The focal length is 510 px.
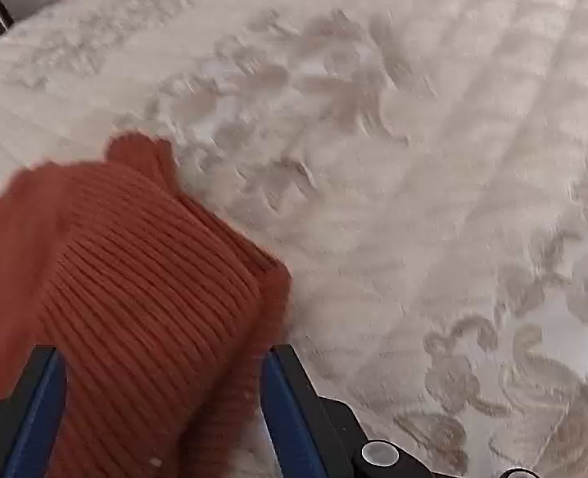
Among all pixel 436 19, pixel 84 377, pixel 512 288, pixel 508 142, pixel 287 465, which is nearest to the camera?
pixel 287 465

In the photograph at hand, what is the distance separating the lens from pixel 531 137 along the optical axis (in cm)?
17.4

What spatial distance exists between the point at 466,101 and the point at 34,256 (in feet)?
0.60

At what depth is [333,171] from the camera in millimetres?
198

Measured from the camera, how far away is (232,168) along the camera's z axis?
220 millimetres

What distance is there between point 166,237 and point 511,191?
0.12 metres

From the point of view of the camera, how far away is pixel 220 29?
317 mm

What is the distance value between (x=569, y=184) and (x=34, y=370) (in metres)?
0.17

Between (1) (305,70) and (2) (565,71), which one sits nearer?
(2) (565,71)

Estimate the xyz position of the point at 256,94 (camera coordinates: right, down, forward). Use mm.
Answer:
(-17, -74, 252)

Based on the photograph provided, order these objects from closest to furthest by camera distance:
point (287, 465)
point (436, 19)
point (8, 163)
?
1. point (287, 465)
2. point (436, 19)
3. point (8, 163)

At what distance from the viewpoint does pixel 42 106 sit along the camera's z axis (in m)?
0.36

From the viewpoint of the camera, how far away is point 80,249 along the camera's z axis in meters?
0.15

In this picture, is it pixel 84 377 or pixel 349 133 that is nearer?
pixel 84 377

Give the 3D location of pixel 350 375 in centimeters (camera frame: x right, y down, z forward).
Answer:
(1.8, 3.9, 14.4)

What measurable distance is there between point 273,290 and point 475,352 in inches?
2.51

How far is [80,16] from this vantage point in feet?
1.60

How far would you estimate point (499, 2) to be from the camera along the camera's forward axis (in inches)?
9.04

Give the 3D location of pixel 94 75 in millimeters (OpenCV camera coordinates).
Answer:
(-149, -128, 355)

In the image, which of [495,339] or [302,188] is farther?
[302,188]

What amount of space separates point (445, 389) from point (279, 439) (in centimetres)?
5.5

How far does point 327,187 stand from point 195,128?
93mm

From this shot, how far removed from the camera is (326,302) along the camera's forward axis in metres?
0.16
